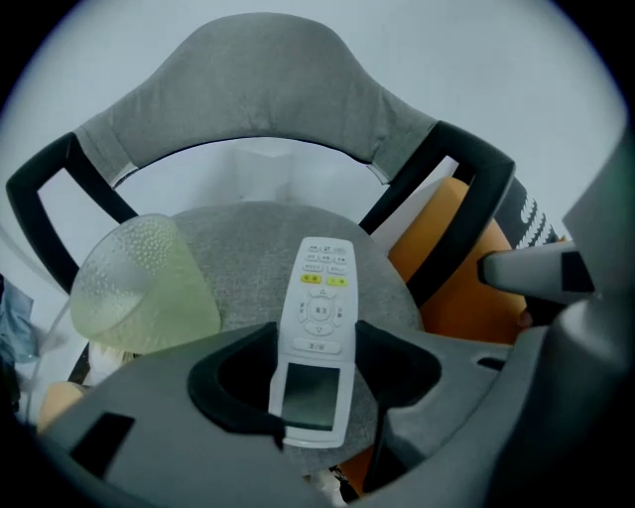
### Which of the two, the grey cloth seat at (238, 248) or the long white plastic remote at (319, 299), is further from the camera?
the grey cloth seat

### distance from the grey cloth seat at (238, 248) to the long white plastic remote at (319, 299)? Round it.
about 13 centimetres

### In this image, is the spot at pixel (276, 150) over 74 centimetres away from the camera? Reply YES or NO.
NO

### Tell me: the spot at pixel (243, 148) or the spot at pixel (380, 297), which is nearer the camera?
the spot at pixel (380, 297)

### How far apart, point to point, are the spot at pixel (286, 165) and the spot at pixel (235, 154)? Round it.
about 25 centimetres

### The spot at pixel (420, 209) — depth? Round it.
about 47 centimetres

